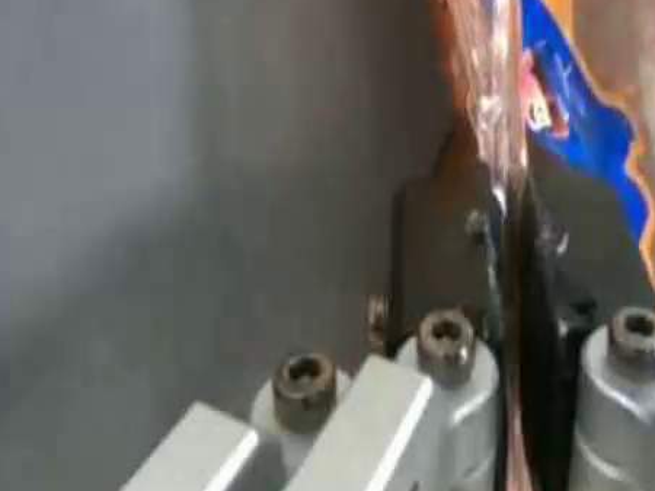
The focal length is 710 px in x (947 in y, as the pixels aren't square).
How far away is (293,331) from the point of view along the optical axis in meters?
0.13

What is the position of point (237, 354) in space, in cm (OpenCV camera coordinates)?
(-1.4, 1.4, 12.5)

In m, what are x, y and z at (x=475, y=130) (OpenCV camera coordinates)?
(0.027, -0.016, 0.124)

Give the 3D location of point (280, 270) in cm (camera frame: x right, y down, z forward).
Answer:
(-0.8, 0.3, 13.2)

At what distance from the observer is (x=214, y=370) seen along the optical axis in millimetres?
122

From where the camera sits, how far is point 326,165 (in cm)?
14.2

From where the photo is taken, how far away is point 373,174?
0.15 metres

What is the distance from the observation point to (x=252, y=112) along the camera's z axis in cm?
13.6

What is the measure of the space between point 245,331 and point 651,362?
6.7 centimetres

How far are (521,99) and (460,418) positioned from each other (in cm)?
5.5

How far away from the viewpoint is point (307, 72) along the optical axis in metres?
0.14

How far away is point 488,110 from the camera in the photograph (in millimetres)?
123

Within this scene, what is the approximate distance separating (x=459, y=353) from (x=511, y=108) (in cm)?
4.7

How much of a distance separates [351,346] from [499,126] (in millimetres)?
42

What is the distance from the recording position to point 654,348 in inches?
3.47

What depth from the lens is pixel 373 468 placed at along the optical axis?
0.246 ft
